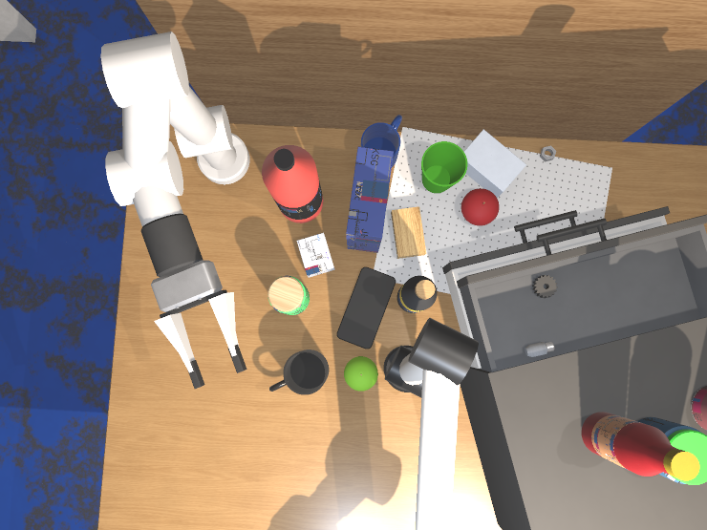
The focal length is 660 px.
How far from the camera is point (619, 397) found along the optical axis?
930 mm

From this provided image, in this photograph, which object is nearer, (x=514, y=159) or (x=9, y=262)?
(x=514, y=159)

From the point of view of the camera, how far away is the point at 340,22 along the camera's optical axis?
4.461 feet

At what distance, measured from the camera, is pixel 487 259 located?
1.064 meters

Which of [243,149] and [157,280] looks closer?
[157,280]

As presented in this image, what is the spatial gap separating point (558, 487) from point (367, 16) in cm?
94.6

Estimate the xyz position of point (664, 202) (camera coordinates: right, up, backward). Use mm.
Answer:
(603, 120, -1281)

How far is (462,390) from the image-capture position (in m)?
1.225

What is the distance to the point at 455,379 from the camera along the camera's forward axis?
85.6 centimetres

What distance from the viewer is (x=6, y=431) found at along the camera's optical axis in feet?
6.674

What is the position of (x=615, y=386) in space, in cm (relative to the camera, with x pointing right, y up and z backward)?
(37.0, -17.1, -93.2)

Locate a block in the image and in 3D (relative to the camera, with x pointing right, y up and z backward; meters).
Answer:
(408,232), at (0.104, 0.062, -1.247)

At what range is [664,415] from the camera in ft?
3.044

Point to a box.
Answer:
(369,199)

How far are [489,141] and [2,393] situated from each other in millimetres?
1705

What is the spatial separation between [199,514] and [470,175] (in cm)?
82.2

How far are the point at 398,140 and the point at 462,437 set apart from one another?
567 mm

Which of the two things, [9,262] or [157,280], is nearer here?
[157,280]

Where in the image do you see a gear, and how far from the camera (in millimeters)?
(547, 283), 1033 millimeters

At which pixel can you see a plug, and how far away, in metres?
(539,349), 1.018 metres

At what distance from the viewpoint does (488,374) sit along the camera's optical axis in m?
0.934
